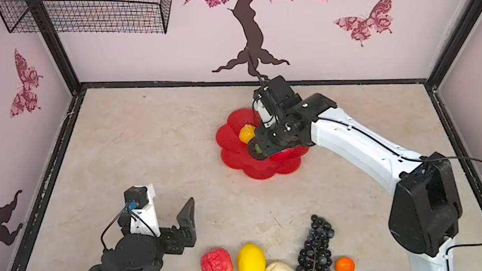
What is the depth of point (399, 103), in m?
1.195
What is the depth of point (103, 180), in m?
1.026
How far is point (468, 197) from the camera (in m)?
0.986
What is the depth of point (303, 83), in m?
1.260
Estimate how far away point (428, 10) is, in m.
1.105
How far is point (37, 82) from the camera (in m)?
1.065
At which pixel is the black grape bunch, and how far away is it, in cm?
(314, 261), 84.1 cm
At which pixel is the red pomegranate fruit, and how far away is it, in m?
(218, 265), 0.807 m
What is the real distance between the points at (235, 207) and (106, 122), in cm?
48.0
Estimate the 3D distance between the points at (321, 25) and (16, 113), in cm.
87.2
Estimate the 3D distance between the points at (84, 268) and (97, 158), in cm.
51.7
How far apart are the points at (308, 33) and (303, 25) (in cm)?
3.5
